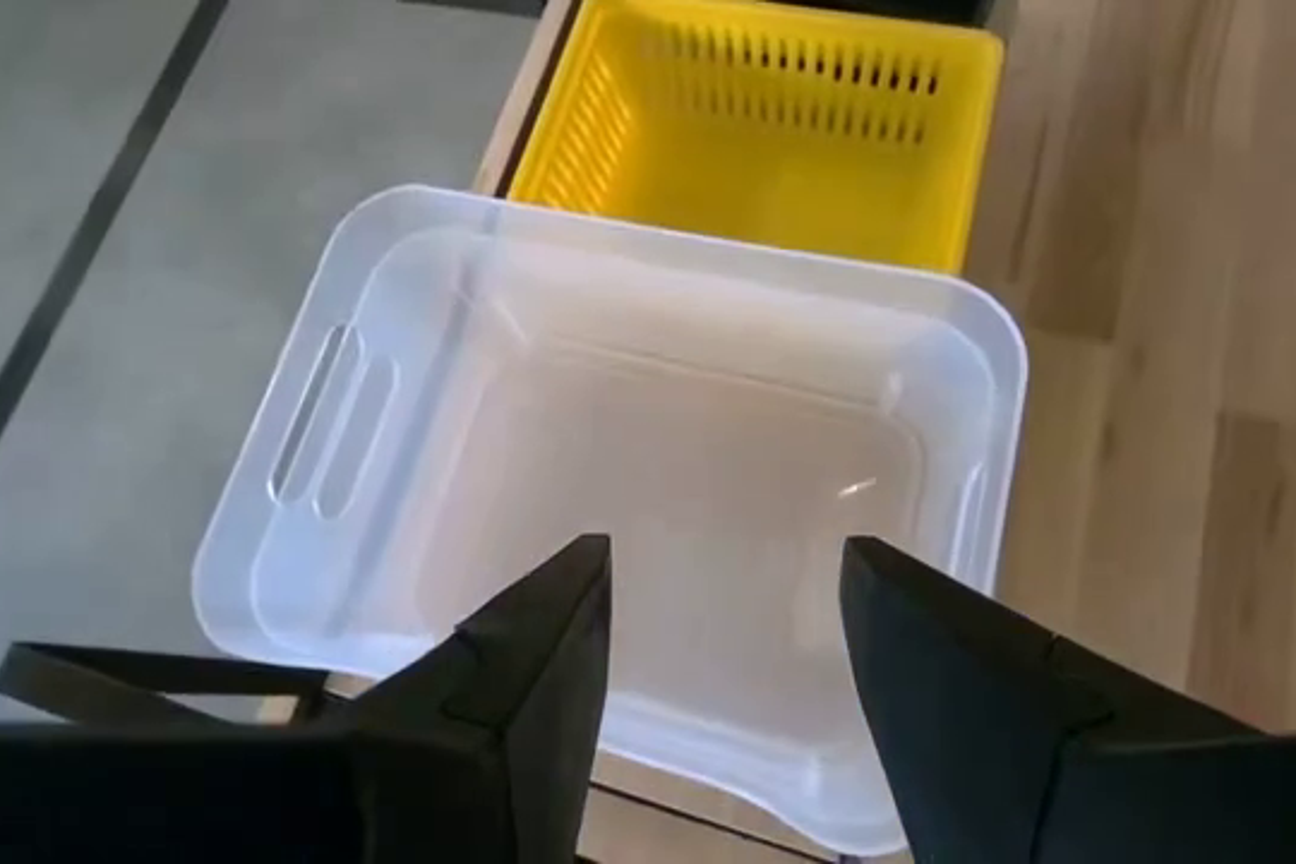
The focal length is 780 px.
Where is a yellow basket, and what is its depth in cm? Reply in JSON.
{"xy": [769, 123], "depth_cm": 34.0}
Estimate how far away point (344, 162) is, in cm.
153.5
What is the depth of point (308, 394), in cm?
23.5
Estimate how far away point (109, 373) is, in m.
1.47
